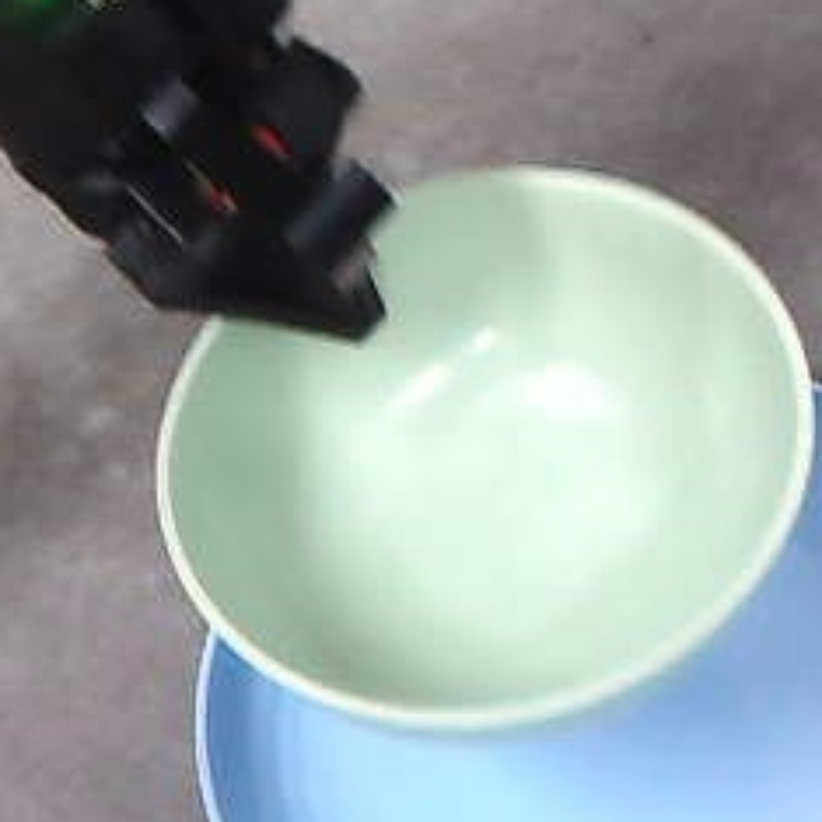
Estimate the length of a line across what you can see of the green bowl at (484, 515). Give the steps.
Real size ~ 13.9 cm
Edge pixels: (227, 639), (764, 278)
Size in pixels = sqrt((764 - 227)**2 + (639 - 278)**2) = 647 px
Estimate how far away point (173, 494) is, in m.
0.36
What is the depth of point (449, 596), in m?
0.38
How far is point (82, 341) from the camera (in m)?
0.54
